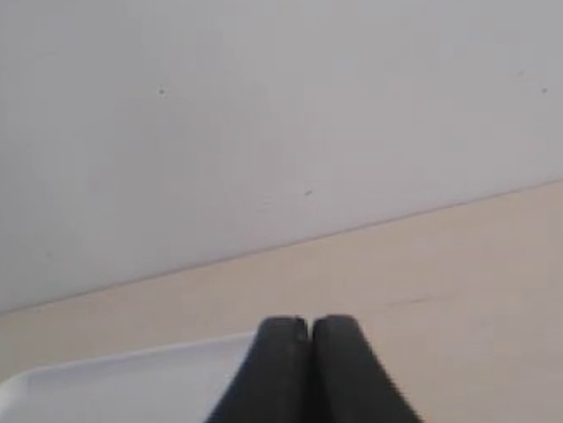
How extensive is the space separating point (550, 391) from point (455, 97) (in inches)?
10.31

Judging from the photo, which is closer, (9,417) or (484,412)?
(484,412)

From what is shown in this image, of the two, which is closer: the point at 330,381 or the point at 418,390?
the point at 330,381

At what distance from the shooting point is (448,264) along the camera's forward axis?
603 mm

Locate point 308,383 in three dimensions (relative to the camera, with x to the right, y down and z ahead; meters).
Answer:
(0.003, 0.020, 0.099)

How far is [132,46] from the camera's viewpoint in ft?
2.11

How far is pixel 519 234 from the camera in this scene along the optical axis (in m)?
0.61

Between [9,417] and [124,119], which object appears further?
[124,119]

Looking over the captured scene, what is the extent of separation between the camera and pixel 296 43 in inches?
24.83

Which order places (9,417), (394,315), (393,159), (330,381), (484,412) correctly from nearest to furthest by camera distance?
(330,381) → (484,412) → (394,315) → (9,417) → (393,159)

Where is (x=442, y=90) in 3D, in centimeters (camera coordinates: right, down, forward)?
(12.5, -9.4, 64.0)

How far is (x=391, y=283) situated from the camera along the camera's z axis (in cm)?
60.8

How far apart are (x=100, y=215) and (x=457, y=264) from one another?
30.8 cm

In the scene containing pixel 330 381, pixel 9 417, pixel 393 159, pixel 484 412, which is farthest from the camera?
pixel 393 159

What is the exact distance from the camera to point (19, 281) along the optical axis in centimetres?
76.1

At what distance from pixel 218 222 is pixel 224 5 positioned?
0.621 feet

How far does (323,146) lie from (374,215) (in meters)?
0.08

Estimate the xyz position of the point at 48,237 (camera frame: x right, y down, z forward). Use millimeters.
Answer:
(-203, 22, 735)

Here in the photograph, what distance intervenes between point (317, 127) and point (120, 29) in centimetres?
17.1

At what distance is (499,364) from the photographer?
1.609ft

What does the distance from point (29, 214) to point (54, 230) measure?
0.03m

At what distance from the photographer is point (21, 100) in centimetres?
67.4

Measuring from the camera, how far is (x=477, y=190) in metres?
0.68
